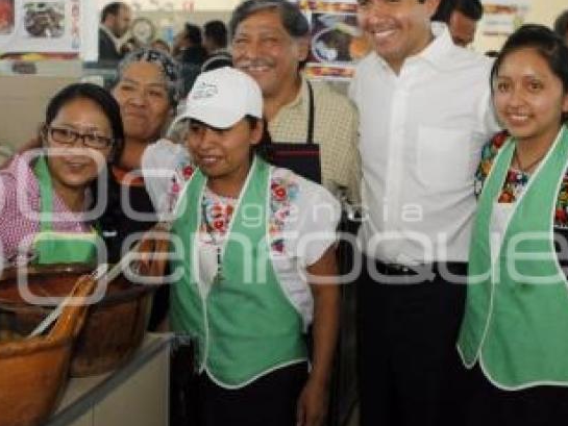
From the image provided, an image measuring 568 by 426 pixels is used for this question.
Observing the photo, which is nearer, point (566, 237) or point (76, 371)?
point (76, 371)

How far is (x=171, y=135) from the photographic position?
7.87 ft

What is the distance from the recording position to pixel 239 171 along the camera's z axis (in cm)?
189

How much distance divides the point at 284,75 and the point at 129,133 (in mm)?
488

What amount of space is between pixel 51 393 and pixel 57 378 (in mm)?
22

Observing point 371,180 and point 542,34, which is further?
point 371,180

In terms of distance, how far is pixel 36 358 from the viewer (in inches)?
43.7

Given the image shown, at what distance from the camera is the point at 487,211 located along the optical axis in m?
1.98

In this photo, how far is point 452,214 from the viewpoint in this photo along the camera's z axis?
88.4 inches

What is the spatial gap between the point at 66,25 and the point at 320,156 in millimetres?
1827

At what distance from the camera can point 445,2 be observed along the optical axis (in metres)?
3.68

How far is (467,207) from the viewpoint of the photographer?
7.35 feet

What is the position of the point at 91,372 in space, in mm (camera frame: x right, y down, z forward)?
(-325, 269, 1409)

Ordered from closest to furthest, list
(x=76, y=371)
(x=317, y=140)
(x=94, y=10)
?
(x=76, y=371)
(x=317, y=140)
(x=94, y=10)

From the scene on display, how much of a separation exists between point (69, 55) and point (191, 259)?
2068 mm

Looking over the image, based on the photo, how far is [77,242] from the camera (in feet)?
5.66

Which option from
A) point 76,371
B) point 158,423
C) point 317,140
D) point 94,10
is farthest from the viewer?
point 94,10

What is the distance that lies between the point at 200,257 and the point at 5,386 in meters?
0.83

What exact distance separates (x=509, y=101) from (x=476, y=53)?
60cm

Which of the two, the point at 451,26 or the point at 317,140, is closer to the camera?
the point at 317,140

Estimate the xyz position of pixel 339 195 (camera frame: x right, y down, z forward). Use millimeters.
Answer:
(155, -50, 2411)

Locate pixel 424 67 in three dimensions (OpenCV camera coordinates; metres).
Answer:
(0.37, -0.39, 2.28)

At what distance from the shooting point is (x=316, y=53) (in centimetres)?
385
